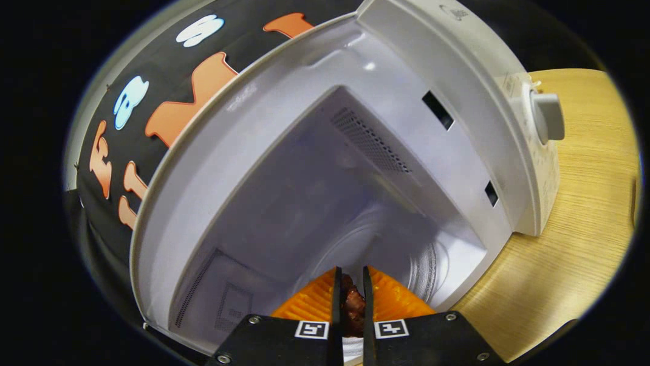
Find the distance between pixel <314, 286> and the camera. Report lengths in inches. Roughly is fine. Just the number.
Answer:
4
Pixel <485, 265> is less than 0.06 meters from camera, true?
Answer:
No.
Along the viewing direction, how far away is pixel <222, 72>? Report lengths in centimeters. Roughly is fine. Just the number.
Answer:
44
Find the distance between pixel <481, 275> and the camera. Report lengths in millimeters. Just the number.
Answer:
136
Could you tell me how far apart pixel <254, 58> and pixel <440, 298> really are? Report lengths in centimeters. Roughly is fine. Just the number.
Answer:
71
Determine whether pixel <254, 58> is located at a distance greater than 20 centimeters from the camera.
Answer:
Yes.
